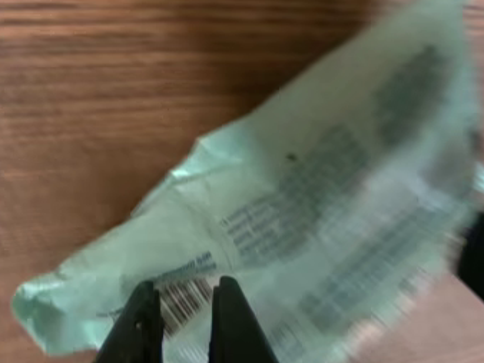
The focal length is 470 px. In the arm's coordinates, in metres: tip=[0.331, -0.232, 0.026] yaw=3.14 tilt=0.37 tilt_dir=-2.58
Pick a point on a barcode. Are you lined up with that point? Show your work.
Barcode: pixel (185, 296)
Going straight down, the gripper lands at: (184, 306)
Gap right in the image ≈ 0.001 m
Gap up in the image ≈ 0.002 m
Image right, in the arm's axes = (cos(yaw), sin(yaw)) = (cos(3.14), sin(3.14)) = (-1.000, 0.002)
Image up, in the arm's axes = (-sin(yaw), cos(yaw)) = (-0.002, -1.000)
Move = gap right · image right + gap up · image up = 0.001 · (-1.000, 0.002) + 0.002 · (-0.002, -1.000) = (-0.001, -0.002) m
Target = tip + move = (0.331, -0.232) + (-0.001, -0.002) = (0.330, -0.234) m
Length of the move = √((-0.001)² + (-0.002)²) = 0.002 m
Lined up (within 0.02 m)? 0.002 < 0.02, so yes
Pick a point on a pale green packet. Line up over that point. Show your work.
Pale green packet: pixel (317, 200)
Going straight down, the gripper lands at: (184, 306)
Gap right in the image ≈ 0.031 m
Gap up in the image ≈ 0.019 m
Image right, in the arm's axes = (cos(yaw), sin(yaw)) = (cos(3.14), sin(3.14)) = (-1.000, 0.002)
Image up, in the arm's axes = (-sin(yaw), cos(yaw)) = (-0.002, -1.000)
Move = gap right · image right + gap up · image up = 0.031 · (-1.000, 0.002) + 0.019 · (-0.002, -1.000) = (-0.031, -0.019) m
Target = tip + move = (0.331, -0.232) + (-0.031, -0.019) = (0.300, -0.251) m
Length of the move = √((-0.031)² + (-0.019)²) = 0.036 m
Lined up before the move (within 0.02 m)? 0.036 ≥ 0.02, so no
